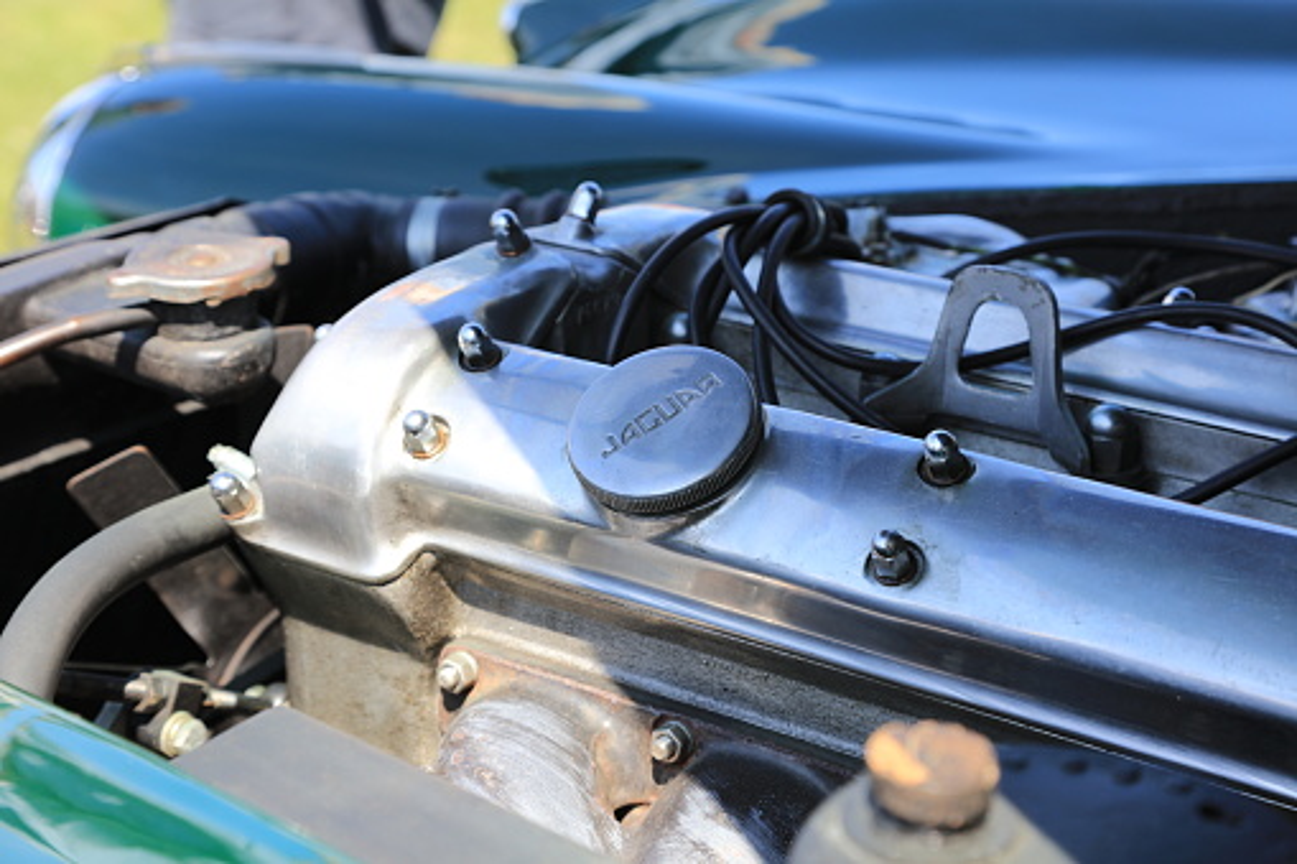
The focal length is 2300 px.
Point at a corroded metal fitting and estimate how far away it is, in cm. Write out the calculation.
Location: (200, 268)
Endpoints: (108, 279), (286, 258)
Span in the image = √((286 − 108)² + (279 − 258)²) = 179 px
Actual span ≈ 7.1 cm
Distance = focal length × actual span / span in the image = 2300 × 7.1 / 179 = 91.2 cm
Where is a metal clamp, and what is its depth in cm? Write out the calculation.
Location: (987, 398)
Endpoints: (936, 332), (1089, 449)
Span in the image = √((1089 − 936)² + (449 − 332)²) = 193 px
Actual span ≈ 7.1 cm
Distance = focal length × actual span / span in the image = 2300 × 7.1 / 193 = 84.6 cm
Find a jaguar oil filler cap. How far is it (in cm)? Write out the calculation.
Location: (663, 432)
Endpoints: (574, 470), (752, 391)
Span in the image = √((752 − 574)² + (470 − 391)²) = 195 px
Actual span ≈ 6.5 cm
Distance = focal length × actual span / span in the image = 2300 × 6.5 / 195 = 76.7 cm
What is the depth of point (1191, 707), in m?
0.696
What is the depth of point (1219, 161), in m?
1.194
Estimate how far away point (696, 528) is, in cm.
76.0
